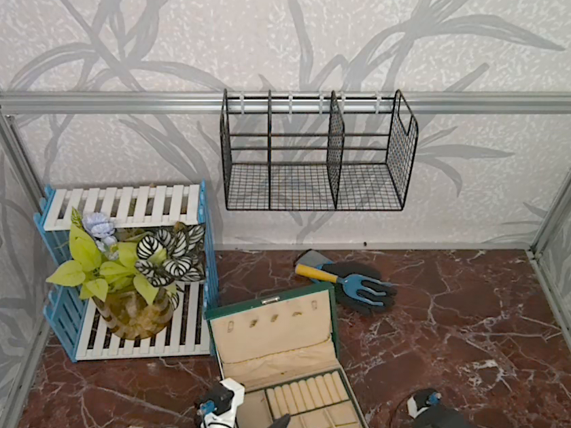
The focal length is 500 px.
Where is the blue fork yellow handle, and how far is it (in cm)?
(353, 285), 112.8 cm
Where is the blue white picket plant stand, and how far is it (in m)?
(130, 271), 0.851 m
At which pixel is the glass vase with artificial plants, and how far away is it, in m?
(132, 277), 0.850 m
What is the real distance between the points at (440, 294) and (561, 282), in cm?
31.6
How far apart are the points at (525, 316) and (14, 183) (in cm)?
114.1
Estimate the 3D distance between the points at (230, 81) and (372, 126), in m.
0.300
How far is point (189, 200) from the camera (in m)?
0.928
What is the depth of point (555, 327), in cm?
109.4
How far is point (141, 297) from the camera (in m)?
0.843
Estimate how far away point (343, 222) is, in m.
1.221
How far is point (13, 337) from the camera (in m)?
1.064
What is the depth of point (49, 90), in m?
0.955
